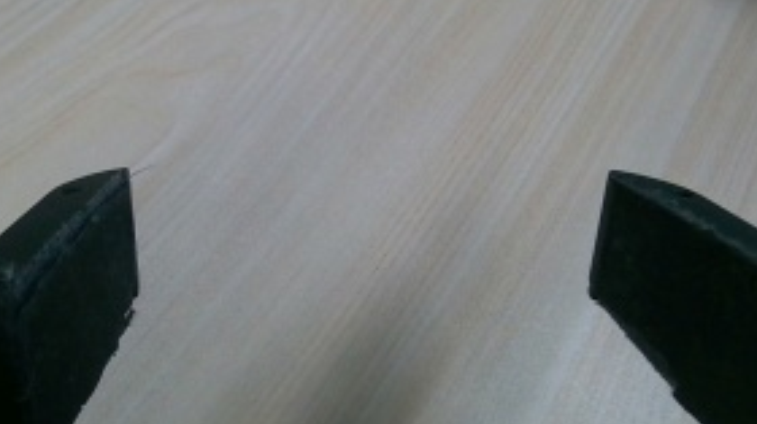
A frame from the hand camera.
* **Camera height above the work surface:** 14.8 centimetres.
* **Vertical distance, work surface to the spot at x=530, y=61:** 0.0 centimetres.
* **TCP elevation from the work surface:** 4.6 centimetres.
